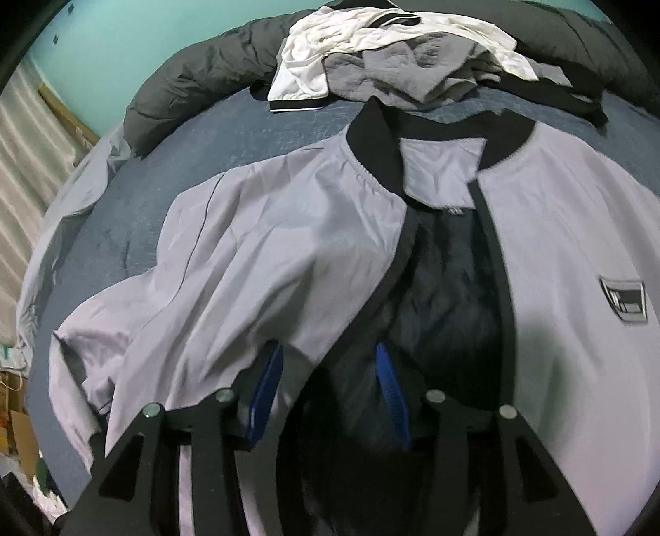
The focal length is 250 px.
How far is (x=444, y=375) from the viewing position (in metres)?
0.11

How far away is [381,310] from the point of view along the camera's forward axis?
0.13 metres

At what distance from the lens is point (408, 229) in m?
0.14

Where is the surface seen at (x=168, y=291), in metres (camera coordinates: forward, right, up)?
(0.173, -0.129, -0.007)

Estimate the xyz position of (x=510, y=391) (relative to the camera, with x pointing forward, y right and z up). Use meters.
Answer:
(0.084, 0.080, -0.049)

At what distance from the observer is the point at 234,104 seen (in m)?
0.44

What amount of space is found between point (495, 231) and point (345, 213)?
3.68 inches

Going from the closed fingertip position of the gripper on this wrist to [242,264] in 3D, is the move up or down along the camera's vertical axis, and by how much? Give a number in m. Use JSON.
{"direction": "up", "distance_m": 0.047}

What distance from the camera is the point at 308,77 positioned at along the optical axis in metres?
0.28

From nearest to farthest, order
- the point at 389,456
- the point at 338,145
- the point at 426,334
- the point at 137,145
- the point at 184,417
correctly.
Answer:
the point at 184,417, the point at 389,456, the point at 426,334, the point at 338,145, the point at 137,145

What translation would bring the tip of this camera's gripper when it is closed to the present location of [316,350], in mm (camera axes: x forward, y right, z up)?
(1, -8, 1)

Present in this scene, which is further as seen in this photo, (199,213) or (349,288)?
(199,213)

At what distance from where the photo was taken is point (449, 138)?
18.8cm

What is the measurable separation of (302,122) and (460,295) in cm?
29.8

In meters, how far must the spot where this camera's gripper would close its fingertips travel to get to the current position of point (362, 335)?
0.02

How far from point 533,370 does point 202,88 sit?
772mm

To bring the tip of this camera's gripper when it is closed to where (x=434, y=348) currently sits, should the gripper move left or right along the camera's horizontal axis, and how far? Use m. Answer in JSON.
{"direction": "right", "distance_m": 0.052}

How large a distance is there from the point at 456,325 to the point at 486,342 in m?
0.02

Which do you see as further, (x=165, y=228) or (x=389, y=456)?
(x=165, y=228)

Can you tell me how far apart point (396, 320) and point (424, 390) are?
0.05 metres

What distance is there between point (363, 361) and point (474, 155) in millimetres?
181

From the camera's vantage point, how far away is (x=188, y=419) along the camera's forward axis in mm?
66

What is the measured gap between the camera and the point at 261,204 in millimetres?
193

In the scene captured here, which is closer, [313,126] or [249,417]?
[249,417]

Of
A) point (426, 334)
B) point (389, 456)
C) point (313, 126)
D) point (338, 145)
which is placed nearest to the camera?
point (389, 456)

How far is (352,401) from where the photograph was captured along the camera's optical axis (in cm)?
11.7

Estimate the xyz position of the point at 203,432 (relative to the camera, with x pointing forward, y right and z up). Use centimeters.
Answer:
(5.7, -3.7, -4.4)
